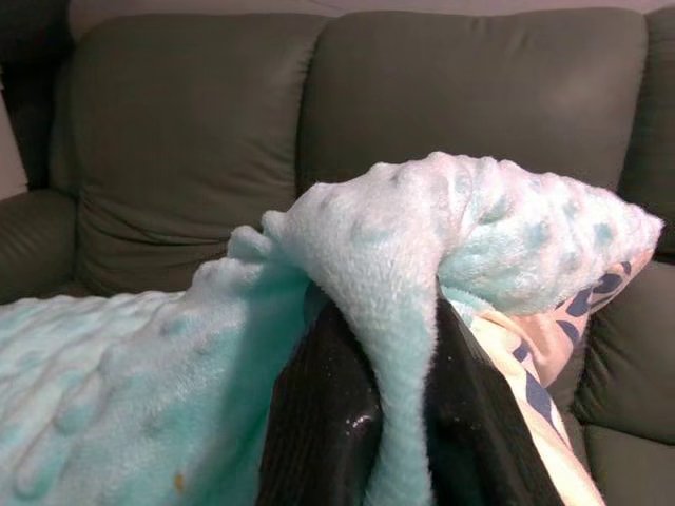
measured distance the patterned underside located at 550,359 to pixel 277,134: 0.749 m
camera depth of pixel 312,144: 0.804 m
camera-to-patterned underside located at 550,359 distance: 0.141 m
